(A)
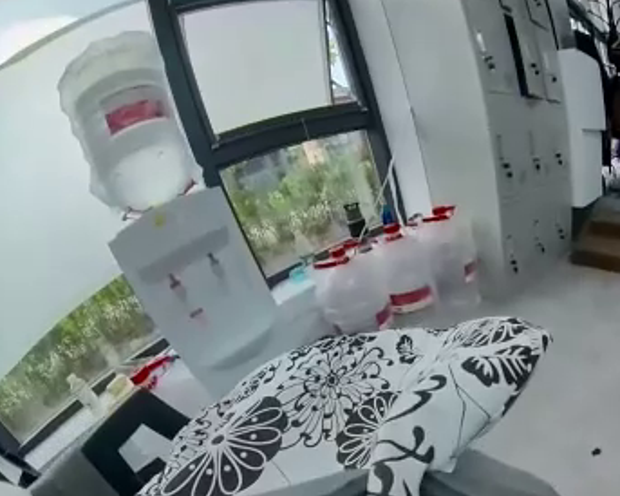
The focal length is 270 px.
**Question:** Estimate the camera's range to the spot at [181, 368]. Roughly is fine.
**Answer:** The camera is 82 cm from the spot at [181, 368].

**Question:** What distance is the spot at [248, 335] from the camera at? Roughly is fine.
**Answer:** The spot at [248, 335] sits about 75 cm away.

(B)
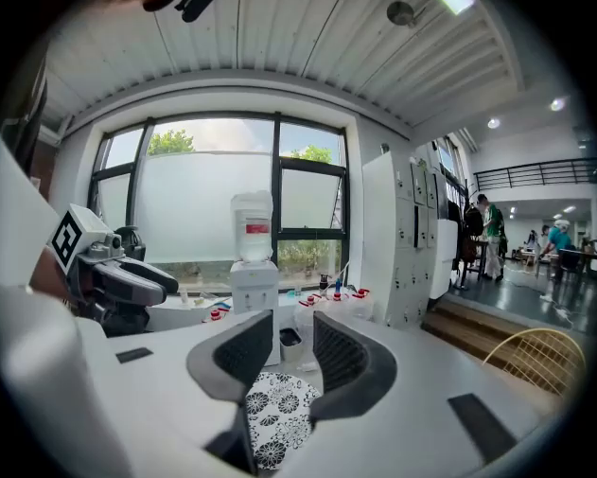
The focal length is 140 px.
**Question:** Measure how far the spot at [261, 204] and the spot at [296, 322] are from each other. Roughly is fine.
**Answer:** I get 102 cm.

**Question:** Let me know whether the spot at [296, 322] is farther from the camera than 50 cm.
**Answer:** yep

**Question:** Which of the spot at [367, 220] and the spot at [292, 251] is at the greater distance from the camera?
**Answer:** It's the spot at [292, 251].

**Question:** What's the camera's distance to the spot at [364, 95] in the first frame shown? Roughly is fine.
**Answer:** Around 151 cm.

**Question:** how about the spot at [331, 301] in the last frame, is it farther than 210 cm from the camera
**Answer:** nope

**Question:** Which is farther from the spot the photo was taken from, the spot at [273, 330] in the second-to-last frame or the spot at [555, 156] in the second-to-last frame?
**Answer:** The more distant is the spot at [555, 156] in the second-to-last frame.

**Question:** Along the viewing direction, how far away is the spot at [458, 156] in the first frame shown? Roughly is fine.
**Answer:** The camera is 112 cm from the spot at [458, 156] in the first frame shown.

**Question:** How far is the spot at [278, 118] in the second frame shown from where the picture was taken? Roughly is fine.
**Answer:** Approximately 141 cm.

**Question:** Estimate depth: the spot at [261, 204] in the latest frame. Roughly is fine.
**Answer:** 88 cm from the camera.

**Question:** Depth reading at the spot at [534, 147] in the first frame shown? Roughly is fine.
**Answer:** It's roughly 105 cm from the lens.

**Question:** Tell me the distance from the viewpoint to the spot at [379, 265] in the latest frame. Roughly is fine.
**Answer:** 124 cm or so.

